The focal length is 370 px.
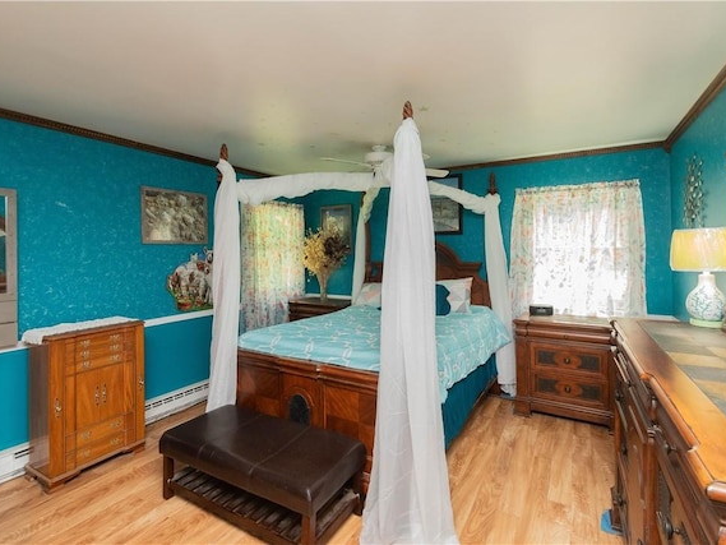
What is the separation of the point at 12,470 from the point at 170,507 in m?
1.25

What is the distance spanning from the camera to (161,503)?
2.21m

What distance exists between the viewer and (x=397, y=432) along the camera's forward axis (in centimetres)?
185

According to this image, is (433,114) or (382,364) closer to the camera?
(382,364)

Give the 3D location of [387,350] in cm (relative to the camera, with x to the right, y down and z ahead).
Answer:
(13, 40, 188)

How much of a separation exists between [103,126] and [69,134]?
26 cm

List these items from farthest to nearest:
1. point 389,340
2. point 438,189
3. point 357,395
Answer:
point 438,189 → point 357,395 → point 389,340

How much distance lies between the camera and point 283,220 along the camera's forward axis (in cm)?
462

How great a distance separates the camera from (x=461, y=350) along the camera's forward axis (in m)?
2.66

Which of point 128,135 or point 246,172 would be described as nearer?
point 128,135

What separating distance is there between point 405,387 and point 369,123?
188 cm

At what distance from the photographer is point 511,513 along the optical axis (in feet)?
6.77

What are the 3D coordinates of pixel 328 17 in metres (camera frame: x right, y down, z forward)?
(-0.14, -1.05, 1.52)

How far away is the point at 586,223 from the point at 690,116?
3.87 ft

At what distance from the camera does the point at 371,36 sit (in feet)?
5.40

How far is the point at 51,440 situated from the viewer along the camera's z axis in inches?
93.9

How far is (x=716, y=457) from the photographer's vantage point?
0.72 meters

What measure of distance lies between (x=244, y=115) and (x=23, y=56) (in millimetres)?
1127

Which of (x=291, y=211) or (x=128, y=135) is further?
(x=291, y=211)

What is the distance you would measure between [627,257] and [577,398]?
138cm

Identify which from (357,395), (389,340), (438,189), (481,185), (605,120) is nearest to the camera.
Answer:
(389,340)

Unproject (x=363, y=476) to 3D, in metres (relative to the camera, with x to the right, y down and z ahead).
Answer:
(0.00, 1.20, 2.17)

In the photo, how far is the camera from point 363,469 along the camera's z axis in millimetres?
2086
